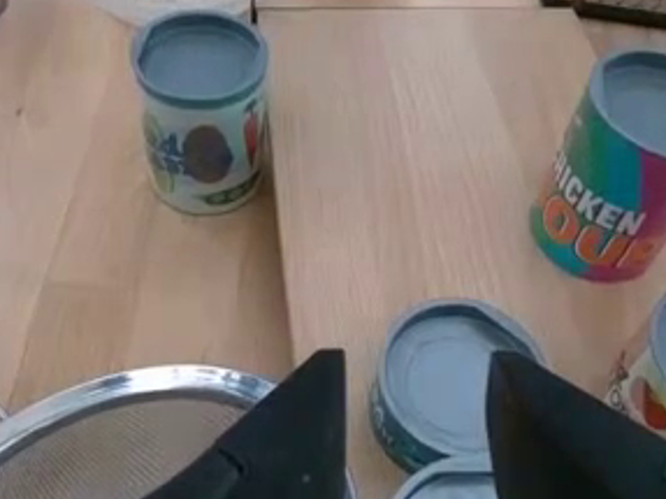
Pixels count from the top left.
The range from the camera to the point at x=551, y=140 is 401 millimetres.
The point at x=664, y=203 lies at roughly 311 millimetres from the camera.
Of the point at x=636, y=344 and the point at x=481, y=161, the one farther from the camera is the point at x=481, y=161.
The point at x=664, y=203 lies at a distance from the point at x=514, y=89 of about 137 millimetres.
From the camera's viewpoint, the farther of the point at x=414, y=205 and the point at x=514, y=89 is the point at x=514, y=89.
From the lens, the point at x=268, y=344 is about 363 millimetres away.
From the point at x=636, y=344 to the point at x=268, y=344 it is 167 millimetres.
